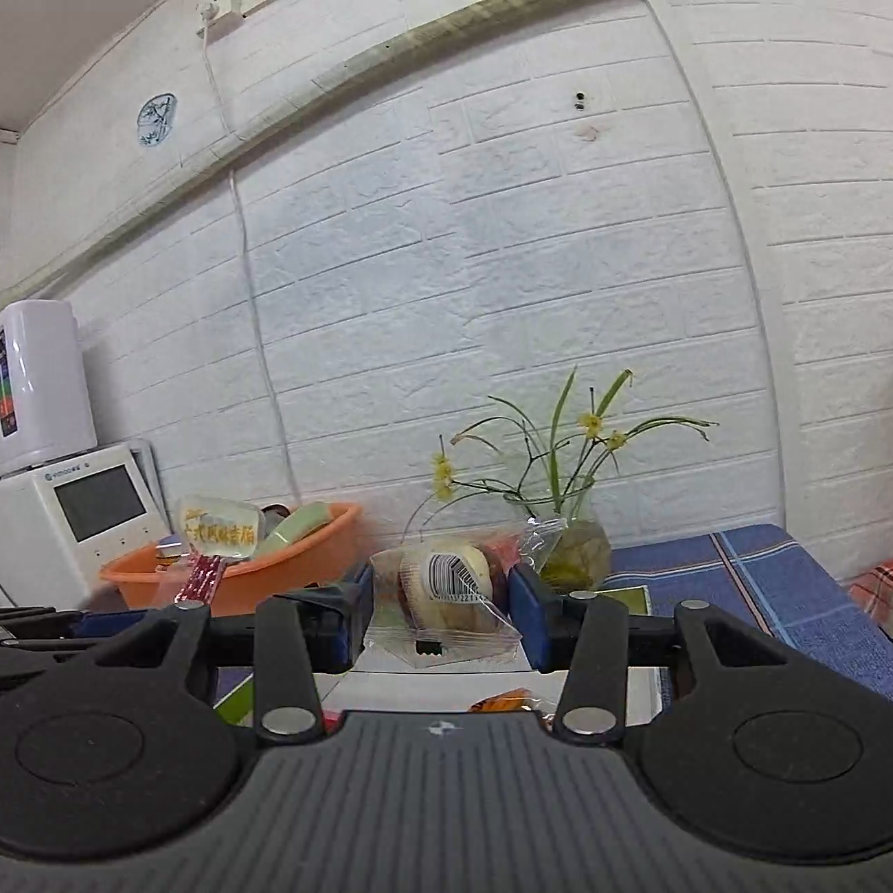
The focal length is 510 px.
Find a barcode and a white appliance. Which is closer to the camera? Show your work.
Barcode: pixel (450, 581), depth: about 13.1 cm
White appliance: pixel (50, 525), depth: about 60.0 cm
Depths: 13.1 < 60.0
Answer: barcode
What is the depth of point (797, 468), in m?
0.526
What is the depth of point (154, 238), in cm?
74.2
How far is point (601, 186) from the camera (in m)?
0.546
